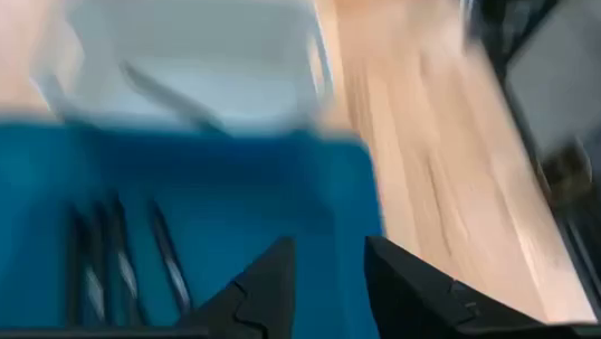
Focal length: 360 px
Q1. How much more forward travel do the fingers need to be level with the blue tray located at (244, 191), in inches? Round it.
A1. I'd say 7 inches.

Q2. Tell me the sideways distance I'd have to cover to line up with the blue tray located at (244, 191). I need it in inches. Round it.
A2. Best guess: 2 inches to the left.

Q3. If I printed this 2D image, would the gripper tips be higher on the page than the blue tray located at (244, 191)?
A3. No.

